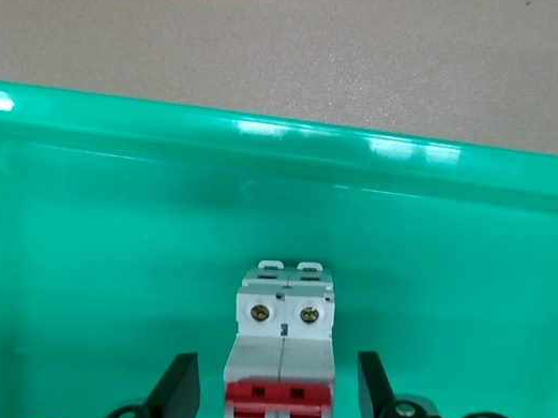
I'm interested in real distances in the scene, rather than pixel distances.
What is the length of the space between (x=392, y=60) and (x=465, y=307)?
11.5cm

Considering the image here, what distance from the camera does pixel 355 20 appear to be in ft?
0.558

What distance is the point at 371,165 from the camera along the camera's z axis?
0.152 metres

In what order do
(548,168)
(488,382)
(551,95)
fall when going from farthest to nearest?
(488,382), (551,95), (548,168)

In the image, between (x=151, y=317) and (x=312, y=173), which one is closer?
(x=312, y=173)

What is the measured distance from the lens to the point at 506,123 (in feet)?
0.564

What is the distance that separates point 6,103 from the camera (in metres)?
0.159

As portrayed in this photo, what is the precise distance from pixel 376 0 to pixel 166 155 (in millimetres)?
109

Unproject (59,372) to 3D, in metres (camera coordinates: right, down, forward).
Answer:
(-0.108, 0.081, 0.208)

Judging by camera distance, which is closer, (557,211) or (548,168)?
(548,168)

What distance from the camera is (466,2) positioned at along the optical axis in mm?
165

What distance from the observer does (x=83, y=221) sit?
193mm

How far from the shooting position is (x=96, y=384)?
20.7cm

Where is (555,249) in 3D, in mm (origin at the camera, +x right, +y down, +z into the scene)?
(124, 18, 177)

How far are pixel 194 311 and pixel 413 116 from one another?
0.133 meters

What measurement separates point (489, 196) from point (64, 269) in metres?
0.194

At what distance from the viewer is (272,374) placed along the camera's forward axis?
5.00 inches

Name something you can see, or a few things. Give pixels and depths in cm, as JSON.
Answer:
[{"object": "breaker", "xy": [284, 330], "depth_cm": 14.6}, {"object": "green tray", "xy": [121, 228], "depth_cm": 19.2}]
